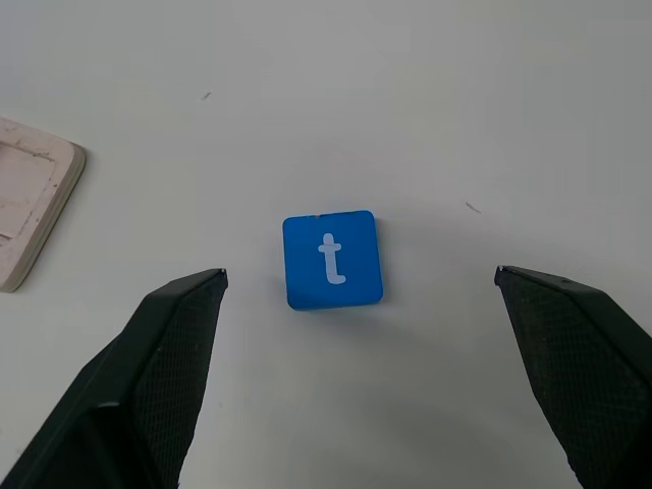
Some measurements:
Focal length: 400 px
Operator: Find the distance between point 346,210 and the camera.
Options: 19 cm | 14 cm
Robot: 14 cm
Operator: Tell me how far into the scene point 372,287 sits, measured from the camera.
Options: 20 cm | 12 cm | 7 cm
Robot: 12 cm
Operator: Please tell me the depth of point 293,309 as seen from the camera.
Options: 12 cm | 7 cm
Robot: 12 cm
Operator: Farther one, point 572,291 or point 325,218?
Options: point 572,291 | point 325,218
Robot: point 325,218
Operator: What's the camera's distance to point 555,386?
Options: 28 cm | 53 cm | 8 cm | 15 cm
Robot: 8 cm
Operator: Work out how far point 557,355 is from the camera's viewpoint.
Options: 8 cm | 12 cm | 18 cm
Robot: 8 cm
